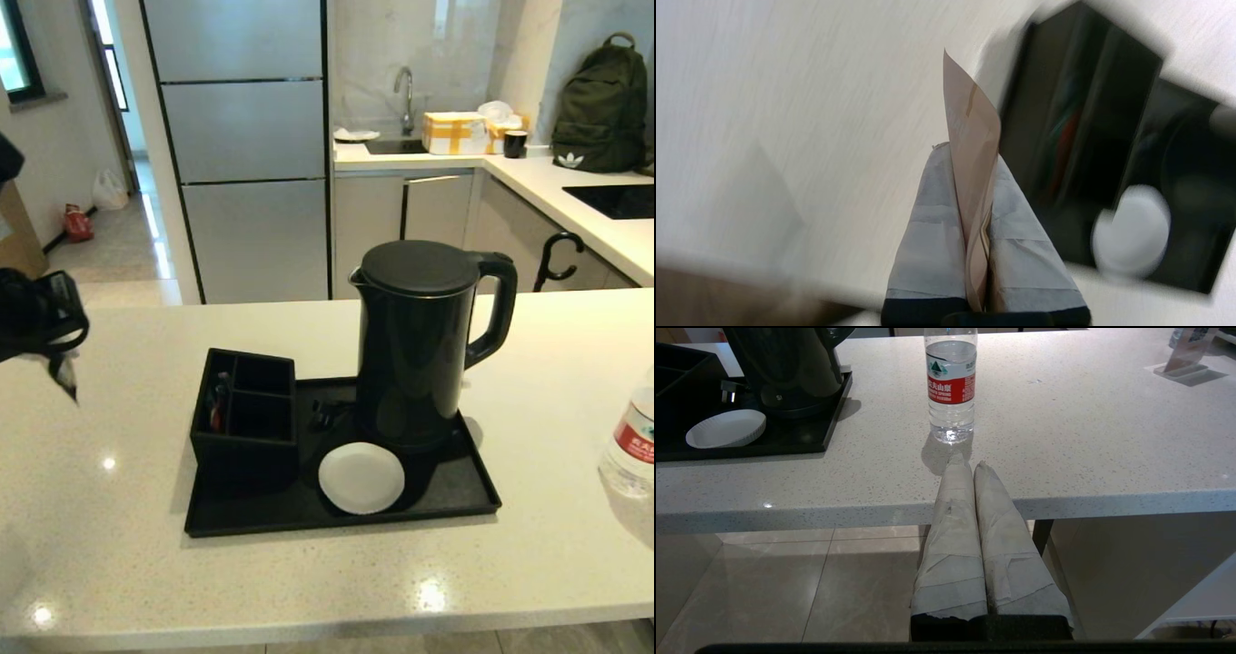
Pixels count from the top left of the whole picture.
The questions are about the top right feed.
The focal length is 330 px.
Using depth, how far is the surface at (740, 199) from the surface at (1071, 128), in m? 0.300 meters
So how far away from us is the surface at (711, 65) in this picture, in m? 0.275 meters
Please identify which of the surface at (764, 115) and the surface at (874, 282) is nearest the camera. the surface at (764, 115)
Which would the camera see as farther away: the surface at (1171, 21) or the surface at (1071, 128)? the surface at (1171, 21)
In this photo, does the surface at (1037, 95) lie less than 0.16 meters from the point the shot was taken from? (yes/no) no
From where this photo was taken, how far away is the surface at (740, 199), in m? 0.291 meters
What distance is there between the surface at (1037, 95) and the surface at (874, 282), in m? 0.243 meters
